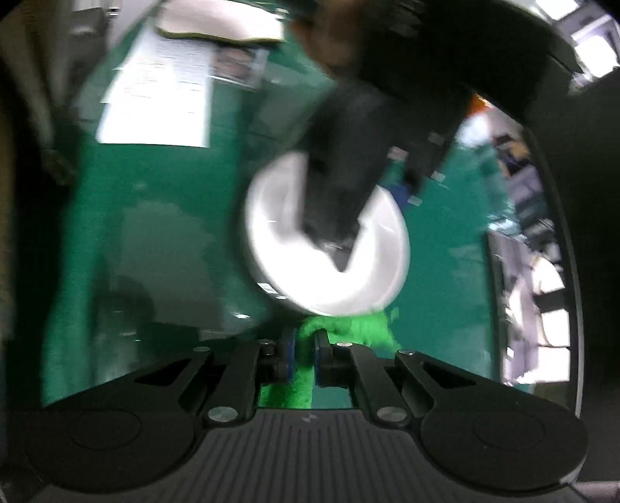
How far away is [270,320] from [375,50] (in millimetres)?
172

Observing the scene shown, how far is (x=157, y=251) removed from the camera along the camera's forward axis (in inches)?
6.91

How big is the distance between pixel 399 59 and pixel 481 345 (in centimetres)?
34.2

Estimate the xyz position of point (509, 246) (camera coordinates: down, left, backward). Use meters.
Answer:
(-0.024, -0.323, -0.374)

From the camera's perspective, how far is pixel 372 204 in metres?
0.206

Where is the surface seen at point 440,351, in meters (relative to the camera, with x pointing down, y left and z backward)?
(0.092, -0.140, -0.264)

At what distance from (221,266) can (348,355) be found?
4.89 inches

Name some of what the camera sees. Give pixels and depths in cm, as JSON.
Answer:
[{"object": "cloth", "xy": [348, 329], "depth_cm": 15.9}, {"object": "white paper sheet", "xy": [154, 105], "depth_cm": 19.5}, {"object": "bowl", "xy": [329, 271], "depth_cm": 19.2}]

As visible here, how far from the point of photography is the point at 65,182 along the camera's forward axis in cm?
15.1

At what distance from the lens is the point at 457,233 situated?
32.5 centimetres

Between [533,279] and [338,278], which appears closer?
[338,278]

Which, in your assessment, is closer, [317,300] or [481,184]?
[317,300]

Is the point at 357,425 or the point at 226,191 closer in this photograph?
the point at 357,425

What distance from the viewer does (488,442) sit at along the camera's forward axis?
0.128 feet

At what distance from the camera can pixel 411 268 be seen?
0.271 meters

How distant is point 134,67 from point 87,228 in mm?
168

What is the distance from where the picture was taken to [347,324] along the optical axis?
0.525ft

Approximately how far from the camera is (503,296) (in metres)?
0.328
